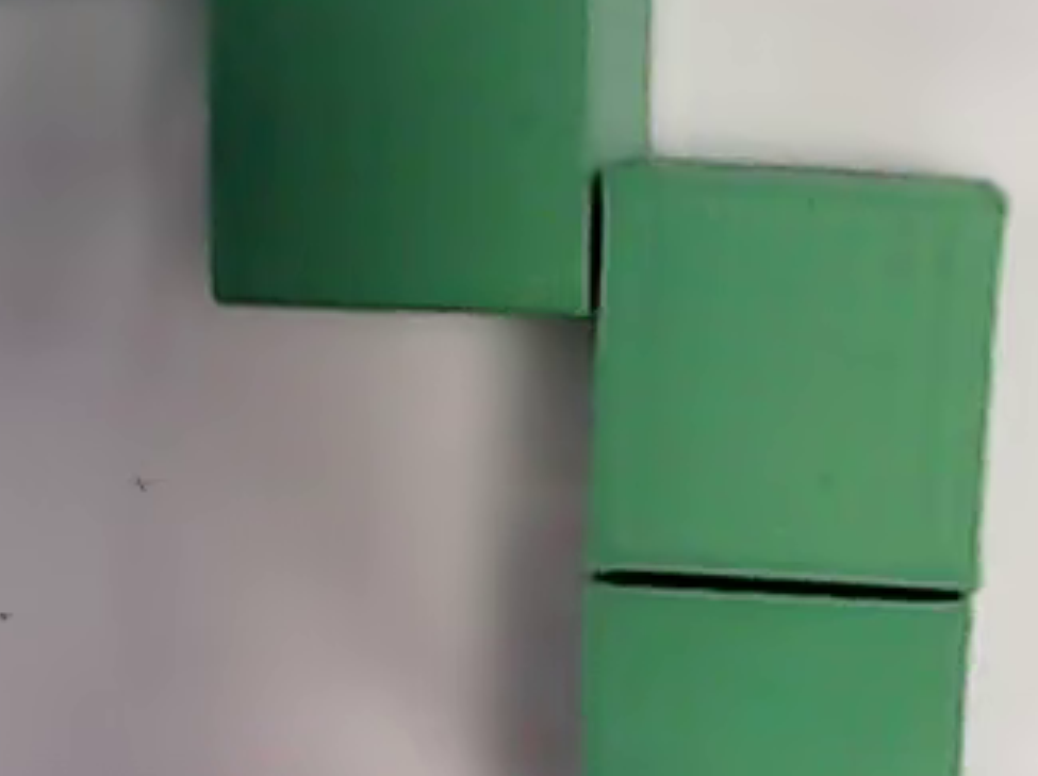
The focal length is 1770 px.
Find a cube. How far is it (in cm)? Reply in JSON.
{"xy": [796, 314], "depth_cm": 9.1}
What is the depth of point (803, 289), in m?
0.09
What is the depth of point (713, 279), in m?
0.09
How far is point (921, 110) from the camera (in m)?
0.10
